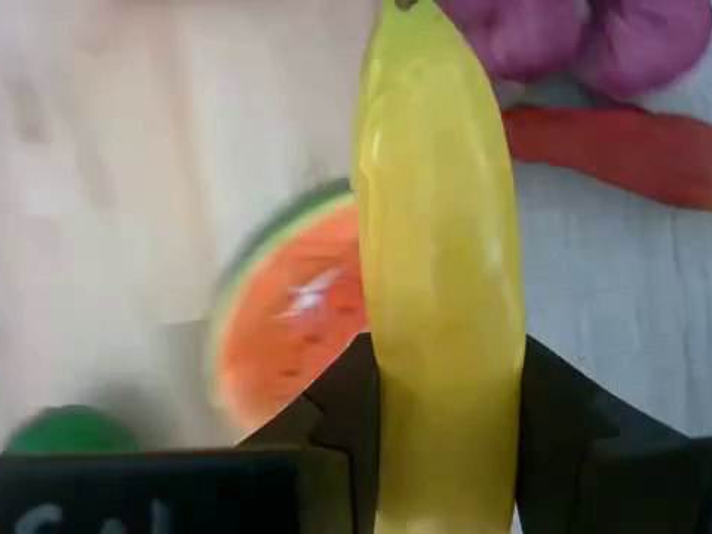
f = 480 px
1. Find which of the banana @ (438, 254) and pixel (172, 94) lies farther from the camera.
Pixel (172, 94).
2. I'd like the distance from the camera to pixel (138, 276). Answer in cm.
Around 24.2 cm.
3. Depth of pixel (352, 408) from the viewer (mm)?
Around 70 mm.
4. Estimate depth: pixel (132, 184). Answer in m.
Around 0.239 m.
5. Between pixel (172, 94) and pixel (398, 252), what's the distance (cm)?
Around 19.7 cm.
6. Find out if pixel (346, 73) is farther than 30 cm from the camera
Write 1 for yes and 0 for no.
0
